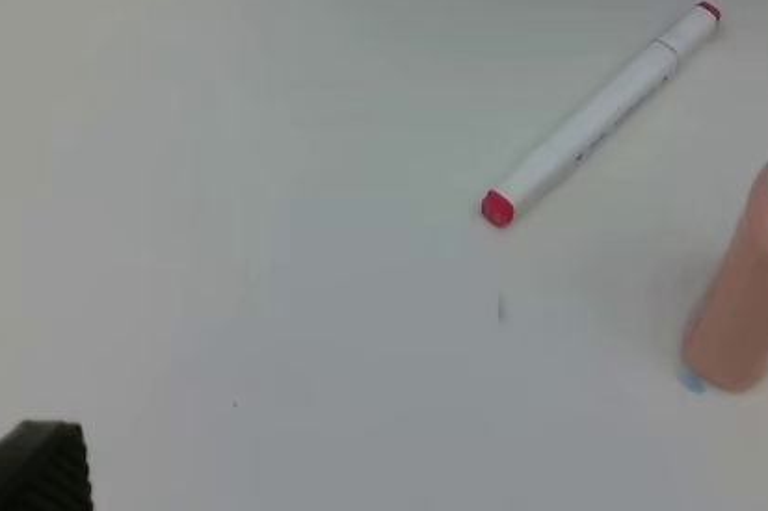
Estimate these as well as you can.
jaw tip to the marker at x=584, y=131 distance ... 34.0 cm
